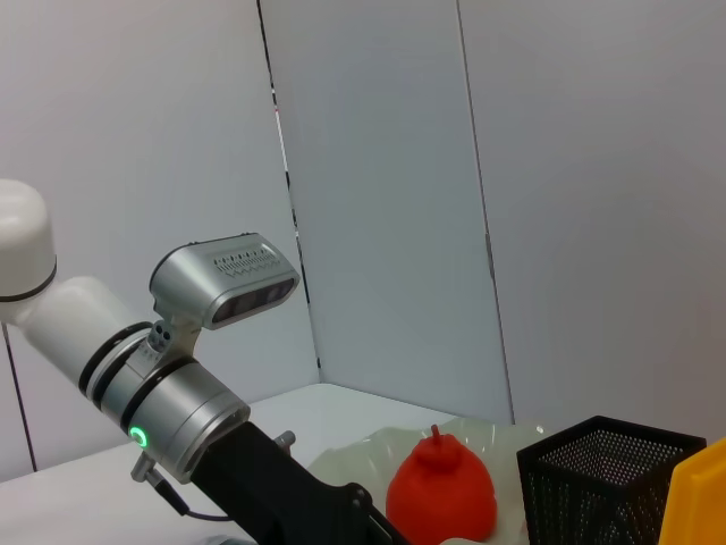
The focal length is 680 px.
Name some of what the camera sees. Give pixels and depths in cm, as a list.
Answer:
- orange (441, 492): 50.9 cm

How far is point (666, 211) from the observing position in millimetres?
540

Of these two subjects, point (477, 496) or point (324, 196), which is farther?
point (324, 196)

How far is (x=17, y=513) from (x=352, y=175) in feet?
1.74

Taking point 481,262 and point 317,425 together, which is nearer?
point 481,262

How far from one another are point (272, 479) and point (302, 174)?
637mm

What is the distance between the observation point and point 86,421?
0.88 meters

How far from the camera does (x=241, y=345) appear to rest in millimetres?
984

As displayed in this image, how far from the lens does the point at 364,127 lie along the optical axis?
2.734 feet

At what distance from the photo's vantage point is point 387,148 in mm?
807

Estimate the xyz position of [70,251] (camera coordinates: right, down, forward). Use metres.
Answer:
(-0.372, -0.029, 0.859)

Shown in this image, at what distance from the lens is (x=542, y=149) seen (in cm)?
62.3

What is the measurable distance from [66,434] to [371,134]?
0.53 m

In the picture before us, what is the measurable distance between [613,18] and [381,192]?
35.5 cm

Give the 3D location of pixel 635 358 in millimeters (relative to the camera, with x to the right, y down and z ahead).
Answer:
(226, 71, 590)

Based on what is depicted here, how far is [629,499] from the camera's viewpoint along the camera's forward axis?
335mm

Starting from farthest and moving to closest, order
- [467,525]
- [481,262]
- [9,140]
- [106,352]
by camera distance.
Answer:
[9,140] → [481,262] → [467,525] → [106,352]

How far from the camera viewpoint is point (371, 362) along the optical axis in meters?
0.93
